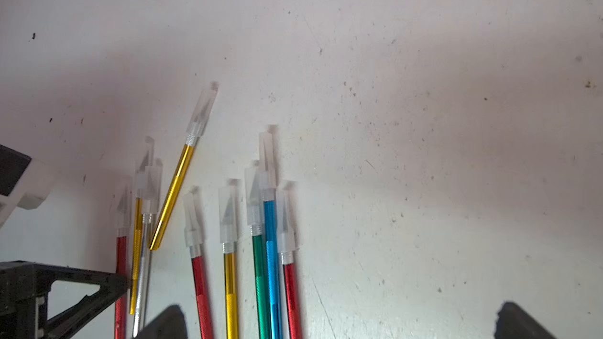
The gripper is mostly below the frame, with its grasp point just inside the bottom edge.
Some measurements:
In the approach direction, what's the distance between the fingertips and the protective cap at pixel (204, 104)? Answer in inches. 8.1 inches
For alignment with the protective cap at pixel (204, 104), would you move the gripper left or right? left
